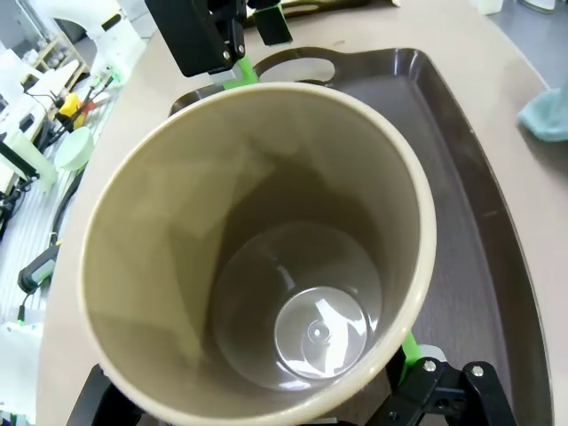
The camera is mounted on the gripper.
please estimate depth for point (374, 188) about 91 millimeters
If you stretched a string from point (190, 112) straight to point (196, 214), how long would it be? about 39 millimeters
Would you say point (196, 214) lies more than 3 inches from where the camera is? yes
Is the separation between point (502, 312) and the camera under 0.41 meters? yes
